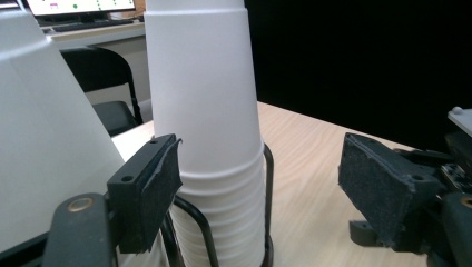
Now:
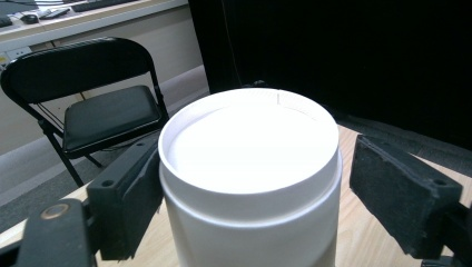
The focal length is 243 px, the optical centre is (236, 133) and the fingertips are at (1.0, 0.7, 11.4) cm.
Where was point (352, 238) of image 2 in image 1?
[300, 184]
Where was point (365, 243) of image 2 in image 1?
[309, 188]
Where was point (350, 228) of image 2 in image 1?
[299, 177]
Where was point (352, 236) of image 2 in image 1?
[300, 182]
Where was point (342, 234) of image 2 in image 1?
[292, 181]
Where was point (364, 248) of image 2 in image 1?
[310, 190]
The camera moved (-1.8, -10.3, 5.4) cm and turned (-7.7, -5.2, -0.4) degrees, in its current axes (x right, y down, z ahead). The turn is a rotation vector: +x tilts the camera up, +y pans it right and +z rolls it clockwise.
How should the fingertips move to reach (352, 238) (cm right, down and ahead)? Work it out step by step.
In image 1: (300, 184)
Lens distortion: small
Without the rotation = (300, 184) rotated by (7.7, 5.2, 0.4) degrees = (323, 152)
Shift in y = 152 - 238 = -86 px
Pixels from centre = 152 - 133 = 19 px
Depth = (focal length * move down - pixels from centre * move ahead) / shift = (243 * (-10.3) - 19 * 5.4) / (-86) = (-2502.9 - 102.6) / (-86) = -2605.5 / (-86) = 30.3 cm
Right of the camera: about 14.6 cm
Down from the camera: about 13.2 cm
Offset = (right, down, depth) - fingertips = (14.6, 13.2, 30.3) - (1.0, 0.7, 11.4) = (13.6, 12.5, 18.9) cm
Between the fingers? no
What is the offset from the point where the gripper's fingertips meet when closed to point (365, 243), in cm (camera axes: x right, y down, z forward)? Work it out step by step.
In image 1: (309, 188)
Lens distortion: small
Without the rotation = (309, 188) rotated by (7.7, 5.2, 0.4) degrees = (332, 156)
Shift in y = 156 - 243 = -87 px
Pixels from centre = 156 - 133 = 23 px
Depth = (focal length * move down - pixels from centre * move ahead) / shift = (243 * (-10.3) - 23 * 5.4) / (-87) = (-2502.9 - 124.2) / (-87) = -2627.1 / (-87) = 30.2 cm
Right of the camera: about 16.3 cm
Down from the camera: about 13.7 cm
Offset = (right, down, depth) - fingertips = (16.3, 13.7, 30.2) - (1.0, 0.7, 11.4) = (15.3, 13.0, 18.8) cm
Between the fingers? no
